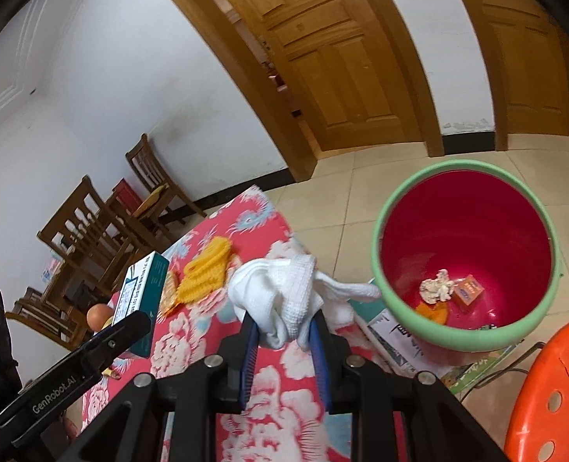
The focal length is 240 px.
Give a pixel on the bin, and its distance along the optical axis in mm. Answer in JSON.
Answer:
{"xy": [468, 336], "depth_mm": 135}

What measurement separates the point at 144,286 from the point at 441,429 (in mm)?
194

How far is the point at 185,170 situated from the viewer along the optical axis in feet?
6.00

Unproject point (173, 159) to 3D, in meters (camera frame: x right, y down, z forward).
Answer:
(-0.899, -0.609, 1.760)

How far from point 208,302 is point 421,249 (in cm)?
34.2

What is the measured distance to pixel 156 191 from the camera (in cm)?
180.7

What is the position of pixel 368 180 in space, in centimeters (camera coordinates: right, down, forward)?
(46.7, -29.0, 126.3)

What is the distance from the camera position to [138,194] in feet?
7.03

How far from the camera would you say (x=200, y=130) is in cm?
150.6

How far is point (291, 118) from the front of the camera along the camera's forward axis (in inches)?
58.01

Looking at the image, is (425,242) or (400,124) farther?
(400,124)

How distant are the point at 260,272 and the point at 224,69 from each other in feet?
4.68

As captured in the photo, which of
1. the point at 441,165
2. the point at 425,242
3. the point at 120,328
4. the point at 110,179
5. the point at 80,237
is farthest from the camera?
the point at 110,179

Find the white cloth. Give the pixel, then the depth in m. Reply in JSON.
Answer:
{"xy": [282, 292], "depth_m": 0.104}

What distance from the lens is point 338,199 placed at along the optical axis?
1.27m

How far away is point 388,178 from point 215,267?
3.732 ft

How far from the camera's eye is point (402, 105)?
117.4 cm

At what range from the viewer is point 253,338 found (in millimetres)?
95

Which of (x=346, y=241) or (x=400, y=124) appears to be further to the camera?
(x=400, y=124)
